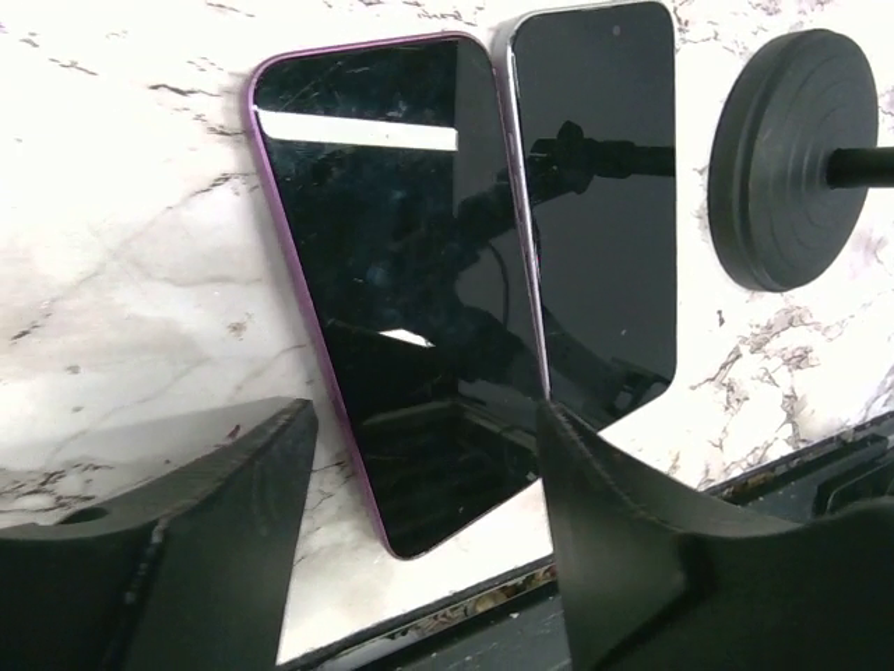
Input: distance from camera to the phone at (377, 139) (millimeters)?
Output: approx. 139 millimeters
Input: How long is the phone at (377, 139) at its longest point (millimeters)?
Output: approx. 146 millimeters
